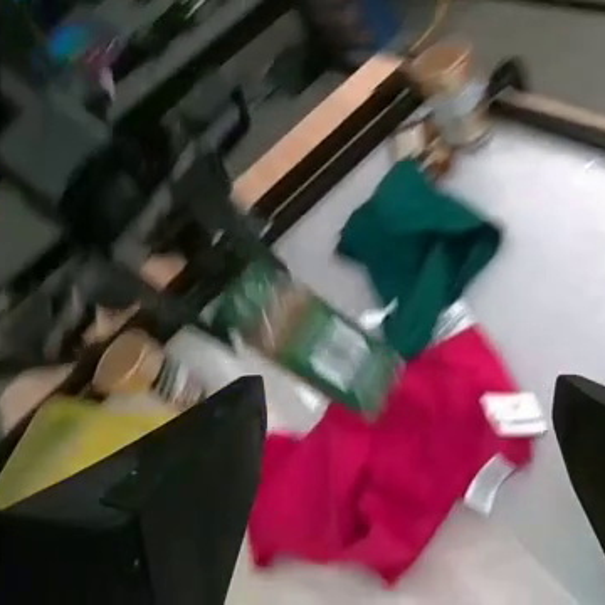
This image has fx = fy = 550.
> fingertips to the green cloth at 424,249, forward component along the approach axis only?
42.9 centimeters.
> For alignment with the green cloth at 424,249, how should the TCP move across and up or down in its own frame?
Right by 4.6 centimeters, down by 8.4 centimeters.
